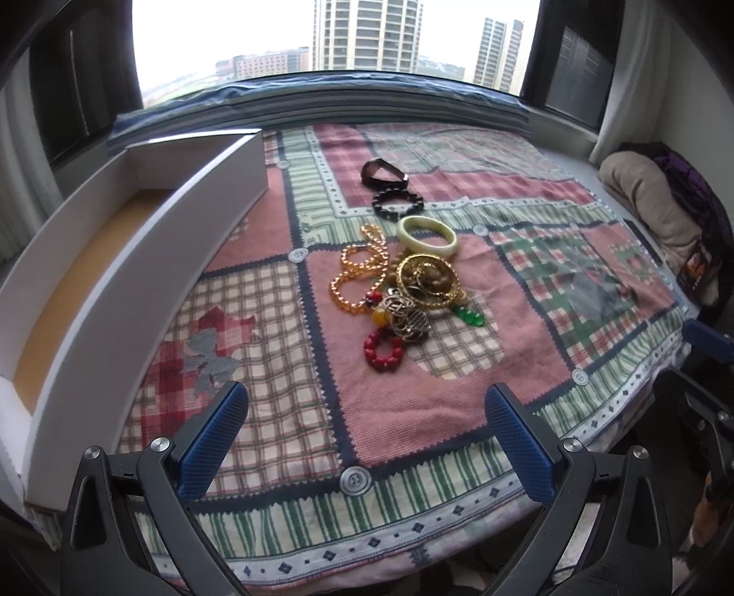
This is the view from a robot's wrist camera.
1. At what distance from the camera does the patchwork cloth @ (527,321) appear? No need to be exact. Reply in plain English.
The patchwork cloth @ (527,321) sits about 27 cm away.
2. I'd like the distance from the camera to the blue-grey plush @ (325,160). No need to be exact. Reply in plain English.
No blue-grey plush in view, so I can't say.
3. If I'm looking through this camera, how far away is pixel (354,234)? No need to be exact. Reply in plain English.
34 cm, roughly.
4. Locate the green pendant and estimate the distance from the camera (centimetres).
(469,317), 27 cm
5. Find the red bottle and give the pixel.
This image doesn't seem to have a red bottle in it.
